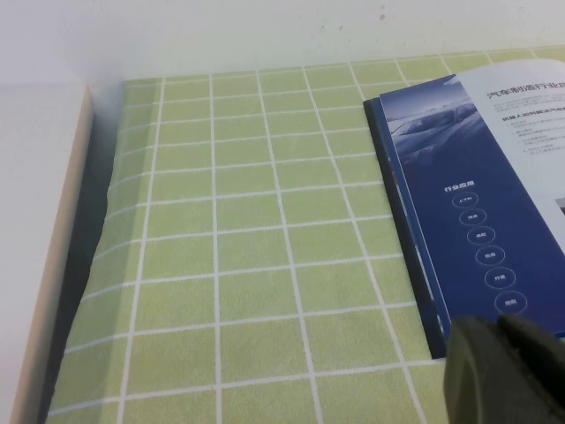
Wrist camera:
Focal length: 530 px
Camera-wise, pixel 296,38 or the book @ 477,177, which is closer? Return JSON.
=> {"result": "book @ 477,177"}
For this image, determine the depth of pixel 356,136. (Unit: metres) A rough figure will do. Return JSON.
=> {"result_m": 0.50}
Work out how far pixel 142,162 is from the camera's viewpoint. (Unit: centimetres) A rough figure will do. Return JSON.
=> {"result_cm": 48}
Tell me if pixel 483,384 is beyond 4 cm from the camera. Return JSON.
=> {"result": true}
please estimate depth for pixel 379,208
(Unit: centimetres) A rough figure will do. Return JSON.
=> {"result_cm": 42}
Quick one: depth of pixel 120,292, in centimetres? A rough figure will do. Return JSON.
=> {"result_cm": 36}
